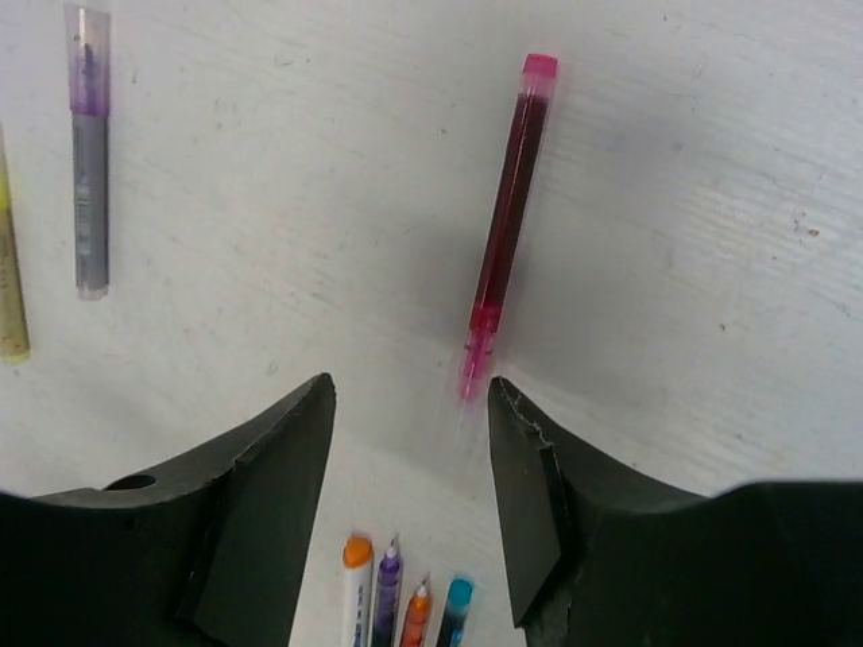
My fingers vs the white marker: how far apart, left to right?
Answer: Left by 0.025 metres
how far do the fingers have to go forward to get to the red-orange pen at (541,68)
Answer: 0.075 metres
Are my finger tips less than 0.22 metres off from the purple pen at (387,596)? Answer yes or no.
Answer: Yes
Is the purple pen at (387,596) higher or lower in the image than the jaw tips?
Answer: Lower
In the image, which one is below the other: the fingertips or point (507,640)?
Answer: Point (507,640)
